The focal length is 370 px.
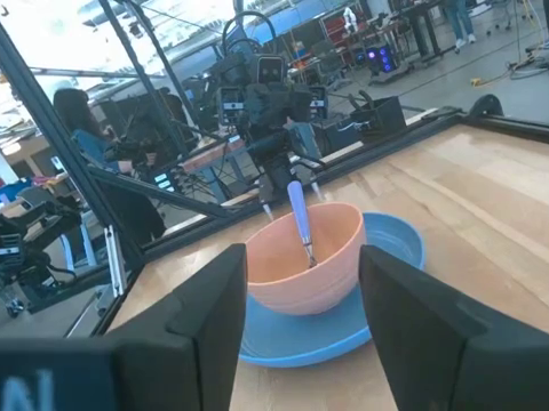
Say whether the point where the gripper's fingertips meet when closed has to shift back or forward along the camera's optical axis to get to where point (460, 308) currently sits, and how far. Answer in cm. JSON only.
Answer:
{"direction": "back", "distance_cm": 4.1}

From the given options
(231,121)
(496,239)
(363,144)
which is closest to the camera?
(496,239)

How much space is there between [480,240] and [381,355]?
1.177ft

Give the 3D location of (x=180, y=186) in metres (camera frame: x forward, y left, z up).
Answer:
(2.158, 0.549, 0.110)

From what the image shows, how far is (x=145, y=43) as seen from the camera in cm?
355.5

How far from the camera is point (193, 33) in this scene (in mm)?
3936

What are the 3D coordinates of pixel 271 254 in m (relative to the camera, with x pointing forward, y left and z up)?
(0.454, 0.004, -0.059)

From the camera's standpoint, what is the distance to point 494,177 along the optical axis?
0.50m

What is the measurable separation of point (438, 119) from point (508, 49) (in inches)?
177.43

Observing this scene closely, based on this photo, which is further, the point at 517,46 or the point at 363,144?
the point at 517,46

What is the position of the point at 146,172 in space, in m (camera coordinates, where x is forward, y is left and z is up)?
(2.198, 0.757, 0.194)

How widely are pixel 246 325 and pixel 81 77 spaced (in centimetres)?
432.1

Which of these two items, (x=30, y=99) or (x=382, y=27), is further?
(x=382, y=27)

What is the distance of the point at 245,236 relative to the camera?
0.70 meters

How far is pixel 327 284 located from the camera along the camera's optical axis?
0.33 meters

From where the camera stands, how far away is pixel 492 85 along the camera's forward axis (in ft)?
12.70

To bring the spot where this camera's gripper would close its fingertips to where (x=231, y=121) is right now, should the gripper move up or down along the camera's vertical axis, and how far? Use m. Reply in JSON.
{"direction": "up", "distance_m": 0.147}

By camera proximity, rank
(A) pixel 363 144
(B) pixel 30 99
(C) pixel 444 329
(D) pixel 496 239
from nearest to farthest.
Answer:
(C) pixel 444 329
(D) pixel 496 239
(B) pixel 30 99
(A) pixel 363 144

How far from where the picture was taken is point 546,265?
32.4 centimetres

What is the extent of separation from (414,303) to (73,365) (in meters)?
0.06

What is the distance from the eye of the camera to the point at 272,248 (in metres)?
0.46

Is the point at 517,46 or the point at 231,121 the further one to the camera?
the point at 517,46

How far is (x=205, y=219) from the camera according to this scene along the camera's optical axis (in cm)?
82.0

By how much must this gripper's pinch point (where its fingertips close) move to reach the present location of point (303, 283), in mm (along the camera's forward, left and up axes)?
(218, -16, -51)

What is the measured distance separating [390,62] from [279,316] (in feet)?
15.59

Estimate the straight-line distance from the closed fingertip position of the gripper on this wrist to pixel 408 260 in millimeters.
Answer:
309

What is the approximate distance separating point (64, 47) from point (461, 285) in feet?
14.89
